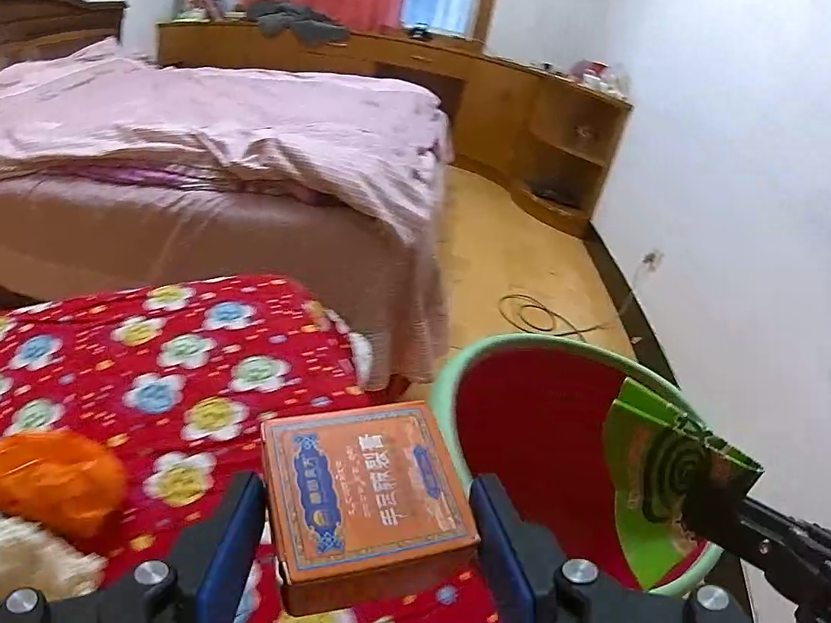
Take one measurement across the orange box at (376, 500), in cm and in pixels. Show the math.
True size ~ 4.7 cm
Endpoints: (269, 520), (460, 486)
Apparent size = sqrt((460 - 269)**2 + (520 - 486)**2) = 194 px
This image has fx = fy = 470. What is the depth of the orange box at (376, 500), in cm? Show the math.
Depth = focal length * true size / apparent size = 470 * 4.7 / 194 = 11.4 cm
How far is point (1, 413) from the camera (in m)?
0.244
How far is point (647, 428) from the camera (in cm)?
14.2
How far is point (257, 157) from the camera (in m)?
0.805
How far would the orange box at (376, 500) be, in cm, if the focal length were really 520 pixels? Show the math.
Depth = focal length * true size / apparent size = 520 * 4.7 / 194 = 12.6 cm
